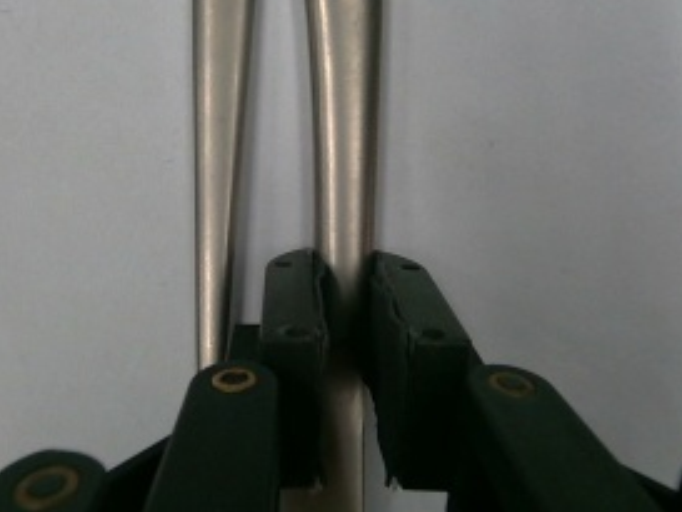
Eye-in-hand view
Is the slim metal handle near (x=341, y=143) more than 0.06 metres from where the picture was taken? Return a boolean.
True
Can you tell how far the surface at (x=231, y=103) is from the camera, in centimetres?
9 centimetres.
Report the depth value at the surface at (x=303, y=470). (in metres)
0.07 metres.
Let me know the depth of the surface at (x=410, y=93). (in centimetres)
11 centimetres.
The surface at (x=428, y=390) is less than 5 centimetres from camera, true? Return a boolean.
False
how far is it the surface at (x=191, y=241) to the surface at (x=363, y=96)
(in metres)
0.04 metres.
